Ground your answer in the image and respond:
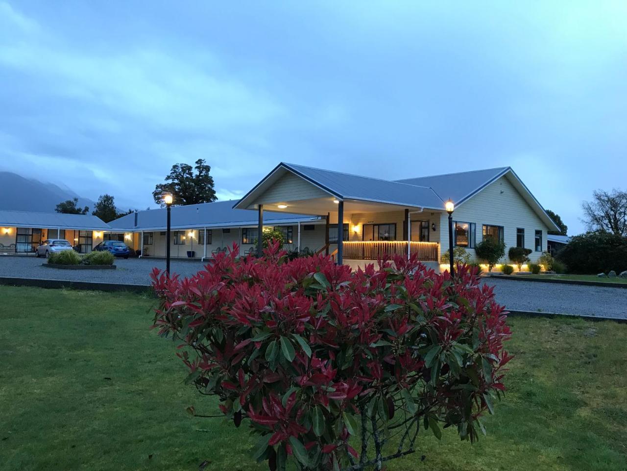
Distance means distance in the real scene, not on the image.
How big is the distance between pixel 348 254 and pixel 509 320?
12.0 meters

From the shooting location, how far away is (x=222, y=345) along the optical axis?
2.17 meters

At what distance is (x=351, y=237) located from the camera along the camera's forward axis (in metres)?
24.2

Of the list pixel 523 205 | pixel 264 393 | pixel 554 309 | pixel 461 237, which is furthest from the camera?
pixel 523 205

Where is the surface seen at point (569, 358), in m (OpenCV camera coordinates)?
(3.41, 1.64, 5.92)

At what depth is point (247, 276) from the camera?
103 inches

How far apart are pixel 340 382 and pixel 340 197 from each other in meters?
14.3

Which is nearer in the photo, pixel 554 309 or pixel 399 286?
pixel 399 286

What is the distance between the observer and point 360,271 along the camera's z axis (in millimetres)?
2473

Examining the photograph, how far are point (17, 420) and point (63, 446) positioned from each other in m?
0.76

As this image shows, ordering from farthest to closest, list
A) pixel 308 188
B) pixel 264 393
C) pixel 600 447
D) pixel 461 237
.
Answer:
pixel 461 237 → pixel 308 188 → pixel 600 447 → pixel 264 393

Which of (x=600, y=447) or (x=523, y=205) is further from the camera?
(x=523, y=205)

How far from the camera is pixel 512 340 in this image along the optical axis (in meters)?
6.80

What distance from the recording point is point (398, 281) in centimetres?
251

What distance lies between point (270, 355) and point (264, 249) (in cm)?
142

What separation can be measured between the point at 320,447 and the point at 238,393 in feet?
1.61

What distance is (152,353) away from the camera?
6129mm

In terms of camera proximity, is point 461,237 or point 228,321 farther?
point 461,237

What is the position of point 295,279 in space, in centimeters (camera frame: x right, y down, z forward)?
(-10, 24, 238)

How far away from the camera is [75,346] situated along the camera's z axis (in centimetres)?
631

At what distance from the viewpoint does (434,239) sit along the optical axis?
21.2m

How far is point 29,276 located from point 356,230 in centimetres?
1508

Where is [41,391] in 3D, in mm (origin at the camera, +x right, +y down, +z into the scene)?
(-2793, 1596, 4562)
